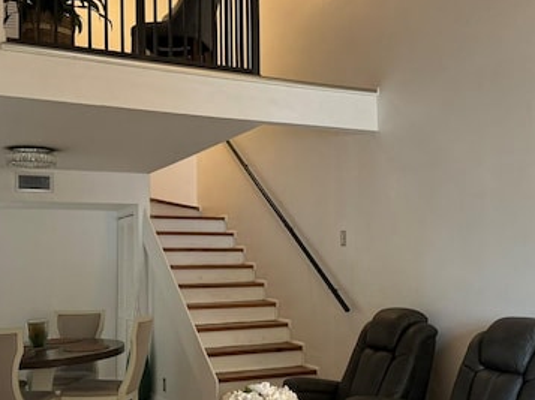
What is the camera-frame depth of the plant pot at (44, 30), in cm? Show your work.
Opposite edges: (20, 26), (75, 34)
True size across the view ≈ 32.0 cm
Size in pixels = √((75 − 20)² + (34 − 26)²) = 56 px
Focal length ≈ 680 px
Distance from the camera = focal length × true size ÷ size in pixels = 680 × 32.0 ÷ 56 = 388.6 cm
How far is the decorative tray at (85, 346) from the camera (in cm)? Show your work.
Opposite edges: (63, 346), (101, 345)
True size across the view ≈ 31.6 cm
Size in pixels = √((101 − 63)² + (346 − 345)²) = 38 px
Distance from the camera = focal length × true size ÷ size in pixels = 680 × 31.6 ÷ 38 = 565.5 cm
